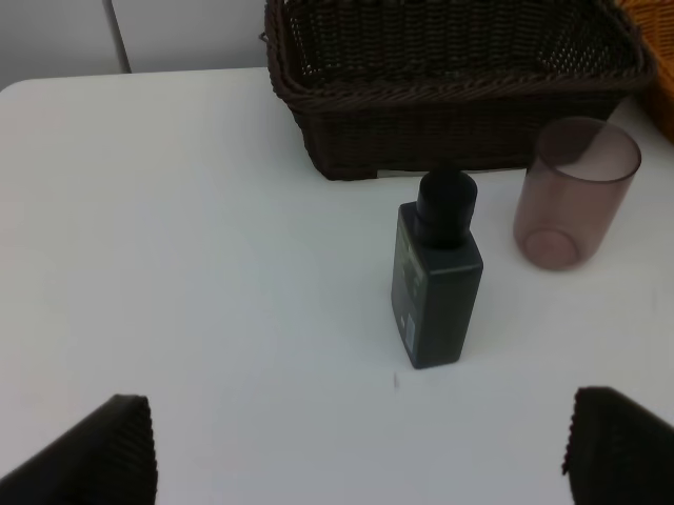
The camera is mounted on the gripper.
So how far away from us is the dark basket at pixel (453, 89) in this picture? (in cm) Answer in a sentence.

The dark basket at pixel (453, 89) has a depth from the camera of 46.5 cm.

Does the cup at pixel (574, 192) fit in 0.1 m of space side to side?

yes

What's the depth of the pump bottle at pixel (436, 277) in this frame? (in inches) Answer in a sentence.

The distance from the camera to the pump bottle at pixel (436, 277) is 14.0 in.

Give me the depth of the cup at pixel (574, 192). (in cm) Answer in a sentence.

From the lens, the cup at pixel (574, 192) is about 42.0 cm away.

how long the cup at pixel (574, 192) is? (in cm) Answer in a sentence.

End to end, the cup at pixel (574, 192) spans about 11.2 cm.

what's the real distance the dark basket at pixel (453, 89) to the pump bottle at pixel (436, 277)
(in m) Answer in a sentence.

The actual distance between the dark basket at pixel (453, 89) and the pump bottle at pixel (436, 277) is close to 0.173 m.

